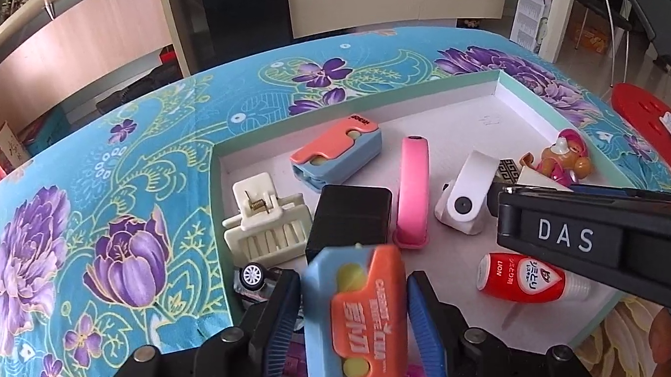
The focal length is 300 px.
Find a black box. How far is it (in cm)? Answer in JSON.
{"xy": [350, 220], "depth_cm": 15.6}
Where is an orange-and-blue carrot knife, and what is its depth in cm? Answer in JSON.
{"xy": [357, 324], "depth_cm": 10.2}
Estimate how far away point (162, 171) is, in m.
0.236
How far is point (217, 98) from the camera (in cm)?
29.7
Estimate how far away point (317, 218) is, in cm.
15.8
